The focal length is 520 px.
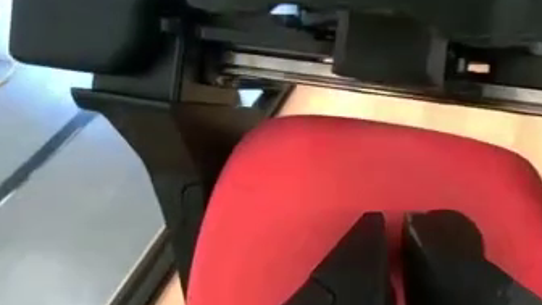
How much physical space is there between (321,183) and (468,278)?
1.96 inches

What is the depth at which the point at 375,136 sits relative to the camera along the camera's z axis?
0.392ft

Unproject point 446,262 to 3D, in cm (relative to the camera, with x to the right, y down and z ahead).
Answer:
(2.7, 1.7, 7.8)

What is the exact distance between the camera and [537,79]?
113mm

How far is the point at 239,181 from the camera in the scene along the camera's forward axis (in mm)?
121

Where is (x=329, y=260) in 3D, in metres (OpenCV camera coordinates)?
(0.009, 0.017, 0.080)

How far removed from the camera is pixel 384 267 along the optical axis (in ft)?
0.26

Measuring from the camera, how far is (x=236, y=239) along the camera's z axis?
11.7 centimetres

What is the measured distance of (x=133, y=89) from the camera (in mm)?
123

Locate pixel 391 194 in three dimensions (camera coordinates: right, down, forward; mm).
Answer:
(27, 9, 113)

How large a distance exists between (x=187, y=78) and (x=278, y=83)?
0.02 metres

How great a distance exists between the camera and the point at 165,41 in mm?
119

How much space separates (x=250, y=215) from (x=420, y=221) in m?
0.04

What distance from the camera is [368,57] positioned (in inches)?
3.89

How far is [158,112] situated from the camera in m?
0.12
